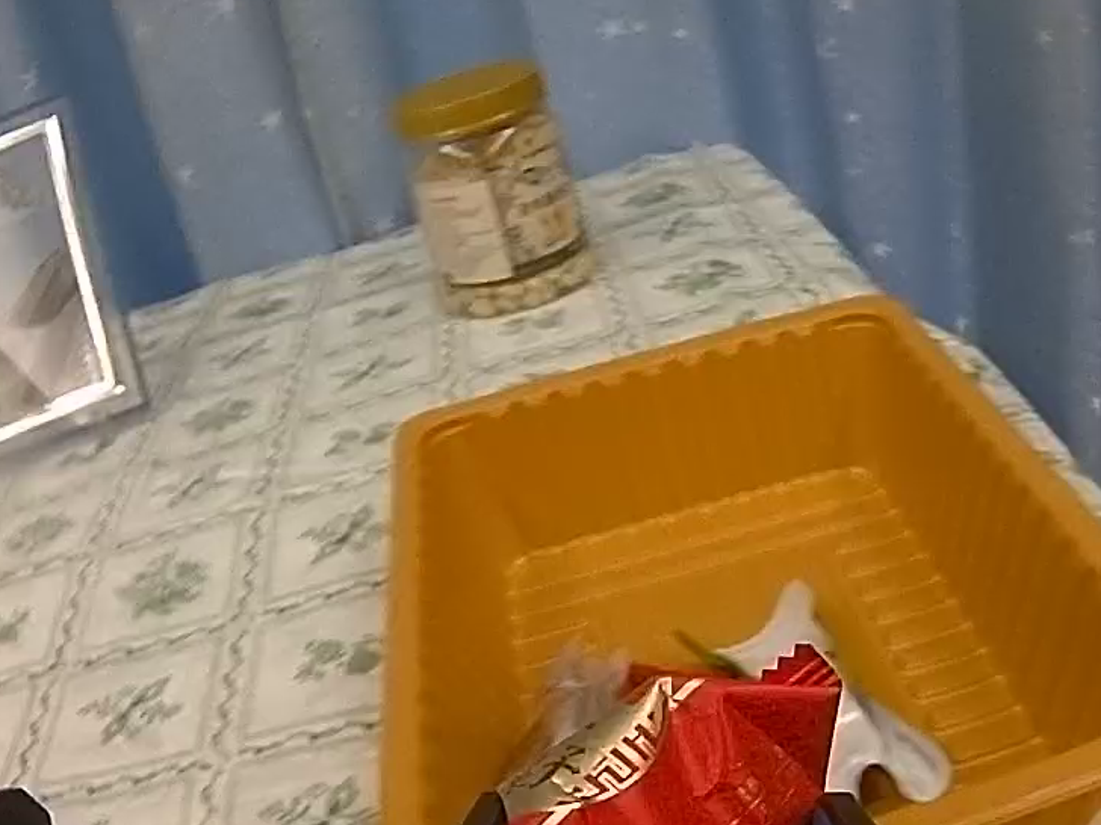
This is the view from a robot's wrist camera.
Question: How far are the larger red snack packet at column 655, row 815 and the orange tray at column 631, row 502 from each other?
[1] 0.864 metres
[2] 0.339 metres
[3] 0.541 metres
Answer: 2

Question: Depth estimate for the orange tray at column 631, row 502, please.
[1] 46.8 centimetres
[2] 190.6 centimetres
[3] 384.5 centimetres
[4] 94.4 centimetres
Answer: 1

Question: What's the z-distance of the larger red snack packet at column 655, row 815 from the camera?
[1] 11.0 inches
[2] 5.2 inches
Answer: 2

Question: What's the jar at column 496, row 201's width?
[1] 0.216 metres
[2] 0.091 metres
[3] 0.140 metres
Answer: 2

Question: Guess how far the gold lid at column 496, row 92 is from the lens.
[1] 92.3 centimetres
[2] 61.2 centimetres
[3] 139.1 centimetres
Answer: 2

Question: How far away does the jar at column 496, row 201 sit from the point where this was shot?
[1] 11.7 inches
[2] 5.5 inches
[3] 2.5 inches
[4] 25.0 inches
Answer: 4

